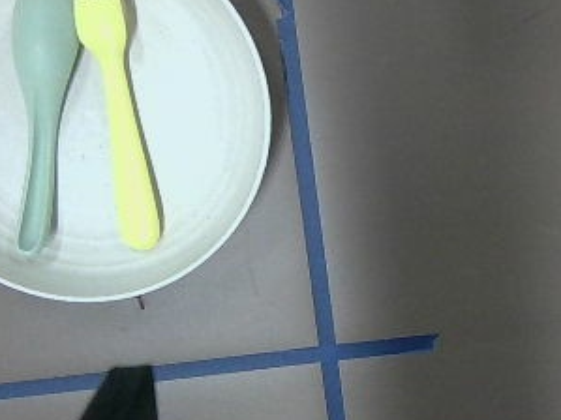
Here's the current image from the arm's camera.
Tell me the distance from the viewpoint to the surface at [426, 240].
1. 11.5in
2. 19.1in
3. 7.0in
2
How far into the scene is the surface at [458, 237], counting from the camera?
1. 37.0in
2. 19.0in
2
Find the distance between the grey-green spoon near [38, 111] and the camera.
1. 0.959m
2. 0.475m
2
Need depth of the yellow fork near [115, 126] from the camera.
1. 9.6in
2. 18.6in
2
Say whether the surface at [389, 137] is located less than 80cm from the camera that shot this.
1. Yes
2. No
1
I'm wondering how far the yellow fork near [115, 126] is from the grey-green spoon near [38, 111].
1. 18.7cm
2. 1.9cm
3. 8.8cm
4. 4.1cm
4
